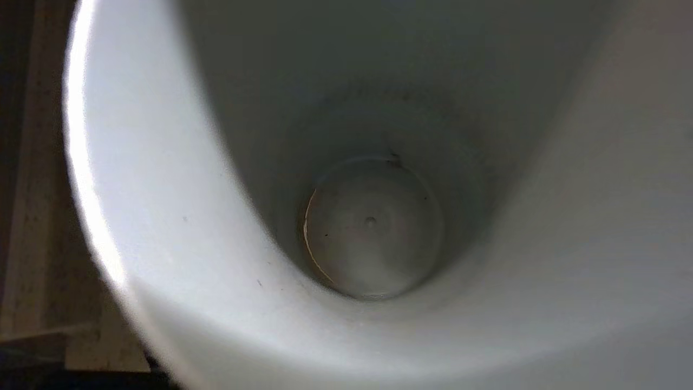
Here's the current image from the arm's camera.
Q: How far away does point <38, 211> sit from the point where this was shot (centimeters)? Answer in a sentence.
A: I'd say 18.6 cm.
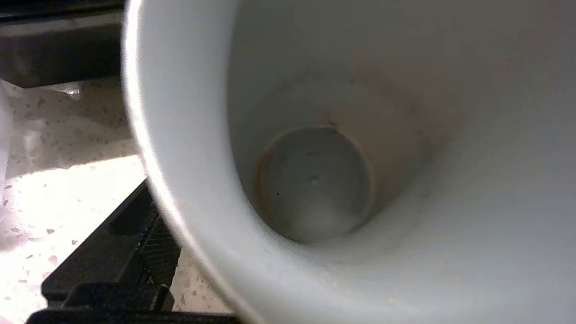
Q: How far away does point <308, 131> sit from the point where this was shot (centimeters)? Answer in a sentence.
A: I'd say 14.0 cm.
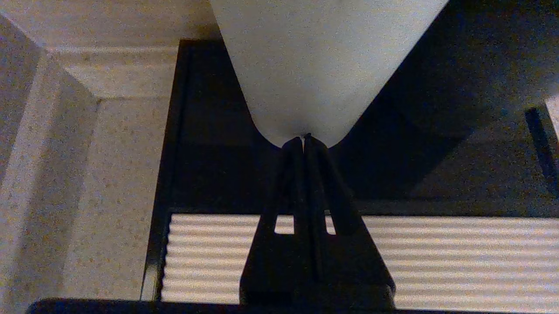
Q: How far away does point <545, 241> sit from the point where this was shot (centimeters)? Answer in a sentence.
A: I'd say 14.4 cm.
